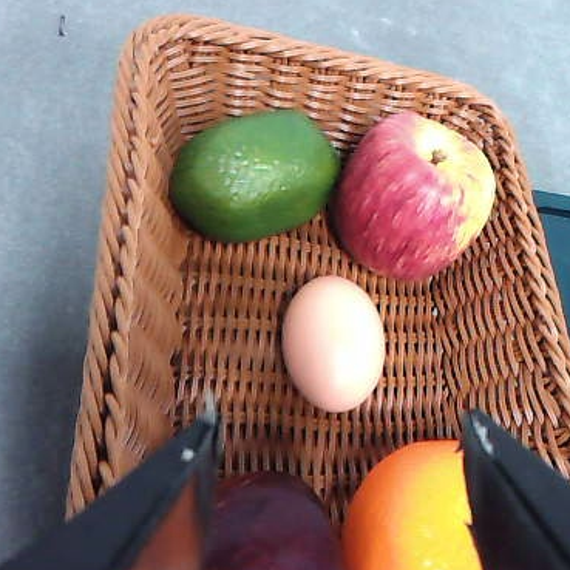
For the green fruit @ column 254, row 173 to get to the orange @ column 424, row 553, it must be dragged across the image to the right.
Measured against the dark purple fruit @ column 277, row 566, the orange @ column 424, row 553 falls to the right in the image.
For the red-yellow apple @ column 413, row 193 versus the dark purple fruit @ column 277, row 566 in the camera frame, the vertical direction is up.
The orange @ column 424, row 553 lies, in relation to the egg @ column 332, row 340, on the right side of it in the image.
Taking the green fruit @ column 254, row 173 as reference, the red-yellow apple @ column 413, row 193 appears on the right side in the photo.
